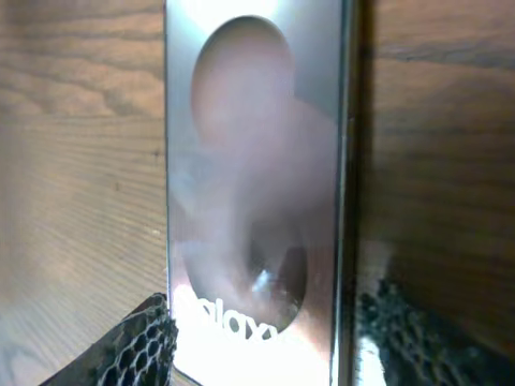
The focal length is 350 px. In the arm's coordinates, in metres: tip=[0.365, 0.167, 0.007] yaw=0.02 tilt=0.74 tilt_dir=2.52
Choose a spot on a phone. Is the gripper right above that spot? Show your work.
Phone: pixel (263, 53)
Where the gripper would land: (283, 310)
Gap right in the image ≈ -0.005 m
Gap up in the image ≈ 0.075 m
Image right, in the arm's axes = (cos(yaw), sin(yaw)) = (cos(0.02), sin(0.02)) = (1.000, 0.020)
Image up, in the arm's axes = (-sin(yaw), cos(yaw)) = (-0.020, 1.000)
Move = gap right × image right + gap up × image up = -0.005 × (1.000, 0.020) + 0.075 × (-0.020, 1.000) = (-0.007, 0.075) m
Goal = tip + move = (0.365, 0.167) + (-0.007, 0.075) = (0.358, 0.242) m
Distance to move = √((-0.007)² + 0.075²) = 0.075 m
Lined up (within 0.02 m)? 0.075 ≥ 0.02, so no
